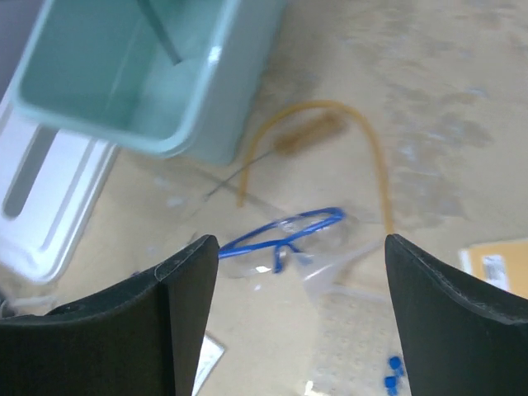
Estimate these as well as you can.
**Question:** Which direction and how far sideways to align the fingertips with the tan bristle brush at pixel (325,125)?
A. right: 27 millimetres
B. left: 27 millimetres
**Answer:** A

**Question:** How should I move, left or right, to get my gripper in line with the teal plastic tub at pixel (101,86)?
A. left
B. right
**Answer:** A

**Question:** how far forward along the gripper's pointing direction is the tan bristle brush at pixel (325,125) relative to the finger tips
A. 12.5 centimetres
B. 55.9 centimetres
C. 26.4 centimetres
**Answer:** C

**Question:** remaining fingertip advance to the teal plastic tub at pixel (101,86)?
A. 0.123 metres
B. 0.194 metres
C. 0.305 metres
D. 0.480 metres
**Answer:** C

